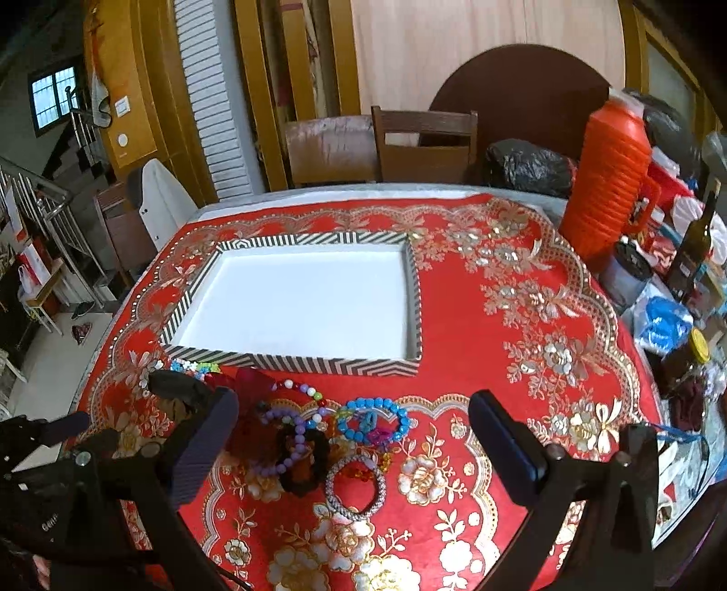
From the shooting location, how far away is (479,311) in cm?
34.6

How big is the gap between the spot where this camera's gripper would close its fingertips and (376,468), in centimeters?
14.6

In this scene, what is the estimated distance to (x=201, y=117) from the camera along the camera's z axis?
2.759 feet

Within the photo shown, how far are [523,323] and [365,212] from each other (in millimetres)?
371

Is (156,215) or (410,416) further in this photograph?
(156,215)

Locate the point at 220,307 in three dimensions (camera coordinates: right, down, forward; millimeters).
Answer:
(-198, -5, 387)

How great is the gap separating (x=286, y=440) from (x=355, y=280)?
0.788 ft

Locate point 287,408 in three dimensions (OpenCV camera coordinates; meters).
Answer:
(-0.068, 0.104, 0.279)

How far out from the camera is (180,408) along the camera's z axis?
0.239 m

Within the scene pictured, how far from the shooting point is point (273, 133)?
93.9 cm

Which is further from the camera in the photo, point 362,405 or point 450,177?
point 450,177

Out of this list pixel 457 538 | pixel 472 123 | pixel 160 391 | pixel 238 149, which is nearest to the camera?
pixel 457 538

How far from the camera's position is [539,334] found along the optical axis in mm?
310

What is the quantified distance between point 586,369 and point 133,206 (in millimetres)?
1404

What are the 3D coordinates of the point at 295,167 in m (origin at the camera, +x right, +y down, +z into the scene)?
(-0.226, -0.580, 1.011)

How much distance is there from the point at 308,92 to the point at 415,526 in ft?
3.985

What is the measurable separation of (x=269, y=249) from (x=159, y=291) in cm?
23.4

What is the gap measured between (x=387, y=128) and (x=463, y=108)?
38.3 cm

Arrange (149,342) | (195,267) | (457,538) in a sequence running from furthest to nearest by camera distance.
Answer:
(195,267) > (149,342) > (457,538)

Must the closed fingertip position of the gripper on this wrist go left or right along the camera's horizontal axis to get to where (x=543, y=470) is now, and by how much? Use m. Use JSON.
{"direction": "right", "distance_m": 0.054}

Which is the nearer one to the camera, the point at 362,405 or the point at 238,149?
the point at 362,405

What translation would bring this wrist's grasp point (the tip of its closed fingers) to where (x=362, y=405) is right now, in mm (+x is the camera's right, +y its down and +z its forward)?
(10, 59, 142)

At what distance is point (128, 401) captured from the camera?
0.924 feet

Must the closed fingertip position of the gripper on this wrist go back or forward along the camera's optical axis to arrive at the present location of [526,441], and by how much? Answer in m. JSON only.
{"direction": "back", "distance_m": 0.060}

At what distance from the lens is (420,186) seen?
63.1cm

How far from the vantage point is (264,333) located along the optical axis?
348 millimetres

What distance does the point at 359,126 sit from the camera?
0.862 metres
